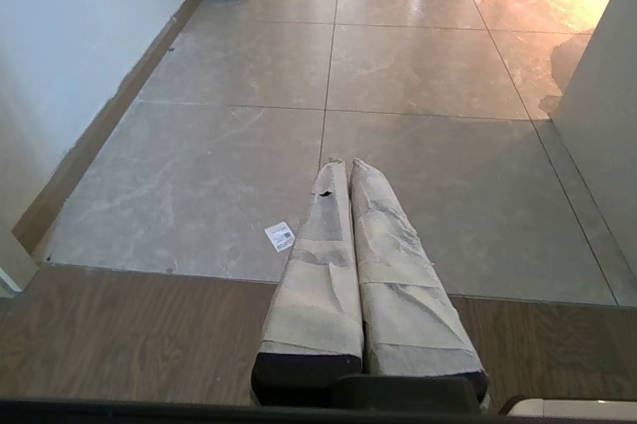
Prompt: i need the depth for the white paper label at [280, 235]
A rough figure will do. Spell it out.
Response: thirty-seven inches

